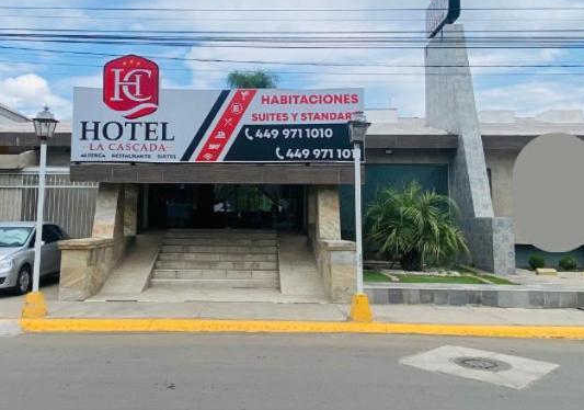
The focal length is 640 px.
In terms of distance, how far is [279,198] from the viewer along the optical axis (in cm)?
1866

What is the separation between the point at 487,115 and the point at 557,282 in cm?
793

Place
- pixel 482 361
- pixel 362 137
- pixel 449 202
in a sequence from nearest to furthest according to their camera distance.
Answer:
pixel 482 361, pixel 362 137, pixel 449 202

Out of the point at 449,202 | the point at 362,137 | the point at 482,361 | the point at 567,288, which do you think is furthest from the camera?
the point at 449,202

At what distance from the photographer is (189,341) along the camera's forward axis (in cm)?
911

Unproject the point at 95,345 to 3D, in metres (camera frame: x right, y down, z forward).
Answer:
(-2.73, 1.95, 8.80)

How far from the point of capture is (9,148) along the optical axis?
17.1m

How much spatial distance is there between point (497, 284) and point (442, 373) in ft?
23.0

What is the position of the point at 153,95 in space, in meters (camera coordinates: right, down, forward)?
(-3.08, -2.42, 13.83)

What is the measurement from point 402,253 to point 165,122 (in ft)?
21.9

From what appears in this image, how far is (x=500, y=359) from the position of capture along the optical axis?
838cm

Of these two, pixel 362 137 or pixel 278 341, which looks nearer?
pixel 278 341

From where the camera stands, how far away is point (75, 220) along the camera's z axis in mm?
17162

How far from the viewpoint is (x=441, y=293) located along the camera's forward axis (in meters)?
12.5

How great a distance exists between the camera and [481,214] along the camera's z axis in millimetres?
16860

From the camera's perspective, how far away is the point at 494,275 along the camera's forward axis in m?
15.9

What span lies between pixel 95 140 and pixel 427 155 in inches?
374

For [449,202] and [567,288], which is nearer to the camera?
[567,288]

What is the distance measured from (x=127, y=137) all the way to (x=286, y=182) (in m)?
3.65

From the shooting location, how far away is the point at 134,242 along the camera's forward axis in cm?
1611

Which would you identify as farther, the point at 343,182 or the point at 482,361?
the point at 343,182

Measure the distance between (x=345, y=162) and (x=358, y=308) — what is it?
4.35 metres

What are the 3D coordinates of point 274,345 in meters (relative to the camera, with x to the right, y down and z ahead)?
(-0.26, 1.93, 8.94)
